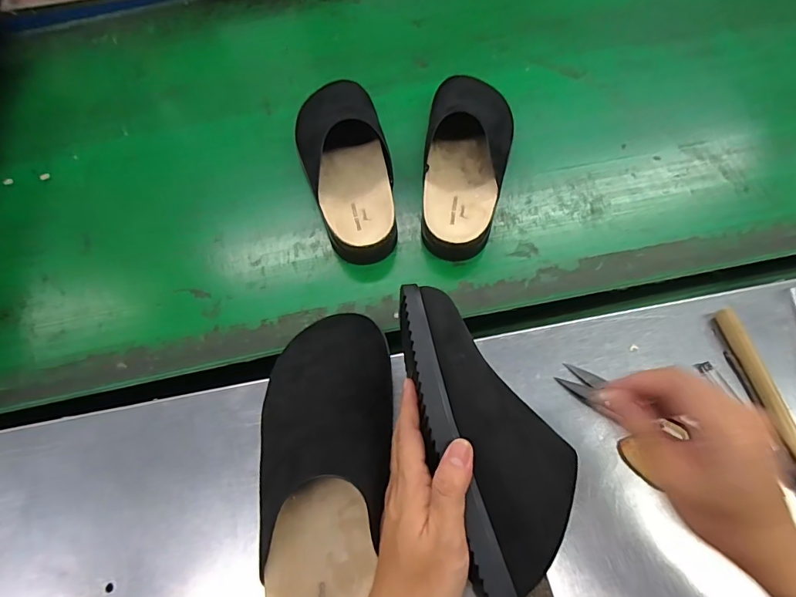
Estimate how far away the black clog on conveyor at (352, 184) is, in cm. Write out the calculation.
Edges: (320, 87), (378, 262)
Physical size ≈ 22.5 cm
Apparent size = √((378 − 320)² + (262 − 87)²) = 184 px
Focal length ≈ 430 px
Distance from the camera = focal length × physical size / apparent size = 430 × 22.5 / 184 = 52.6 cm
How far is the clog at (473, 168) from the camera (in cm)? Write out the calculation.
Edges: (477, 78), (447, 261)
Physical size ≈ 22.1 cm
Apparent size = √((477 − 447)² + (261 − 78)²) = 185 px
Distance from the camera = focal length × physical size / apparent size = 430 × 22.1 / 185 = 51.4 cm
